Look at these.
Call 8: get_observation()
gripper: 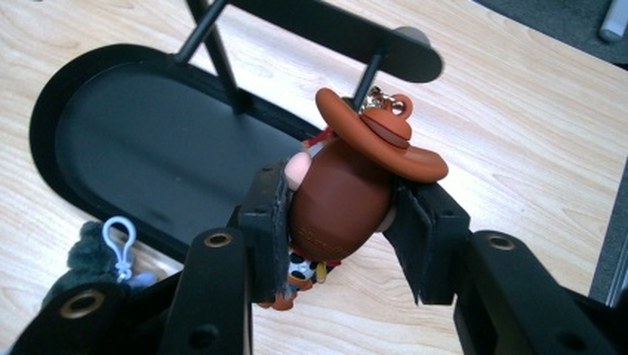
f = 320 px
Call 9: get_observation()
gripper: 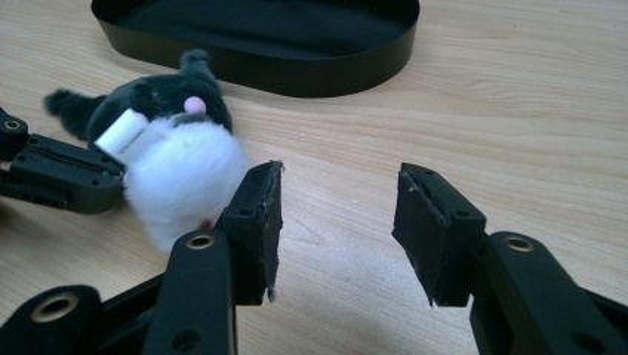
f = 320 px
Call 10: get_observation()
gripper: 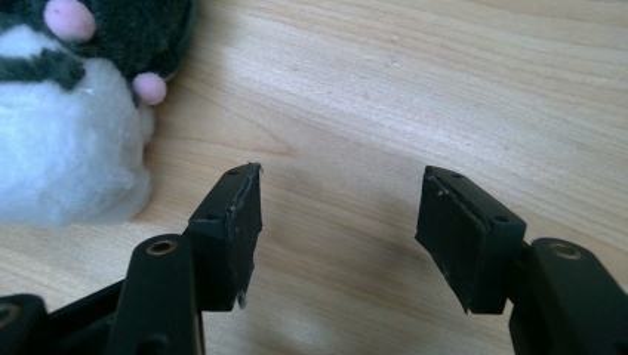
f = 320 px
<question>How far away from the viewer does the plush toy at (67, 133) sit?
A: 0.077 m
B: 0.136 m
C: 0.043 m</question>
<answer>A</answer>
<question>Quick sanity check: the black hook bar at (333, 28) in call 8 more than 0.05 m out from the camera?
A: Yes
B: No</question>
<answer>A</answer>
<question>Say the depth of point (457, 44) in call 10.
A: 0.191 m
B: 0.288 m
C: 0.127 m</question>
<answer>C</answer>
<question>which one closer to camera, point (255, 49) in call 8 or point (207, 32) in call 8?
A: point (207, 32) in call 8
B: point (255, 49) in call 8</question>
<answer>A</answer>
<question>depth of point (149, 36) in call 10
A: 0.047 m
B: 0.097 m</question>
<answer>B</answer>
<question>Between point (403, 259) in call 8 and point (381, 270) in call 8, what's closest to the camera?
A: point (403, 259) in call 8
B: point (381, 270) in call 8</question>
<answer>A</answer>
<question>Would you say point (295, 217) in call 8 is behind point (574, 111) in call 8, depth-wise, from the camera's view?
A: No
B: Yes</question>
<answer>A</answer>
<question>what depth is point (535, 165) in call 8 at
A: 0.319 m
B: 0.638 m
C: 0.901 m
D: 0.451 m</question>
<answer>A</answer>
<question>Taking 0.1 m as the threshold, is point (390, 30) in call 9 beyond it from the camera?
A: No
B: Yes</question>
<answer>B</answer>
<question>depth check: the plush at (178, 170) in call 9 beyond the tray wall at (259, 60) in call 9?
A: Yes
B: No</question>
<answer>B</answer>
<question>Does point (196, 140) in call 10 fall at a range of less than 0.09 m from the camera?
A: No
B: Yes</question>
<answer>A</answer>
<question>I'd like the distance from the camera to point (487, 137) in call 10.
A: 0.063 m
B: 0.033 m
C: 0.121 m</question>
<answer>C</answer>
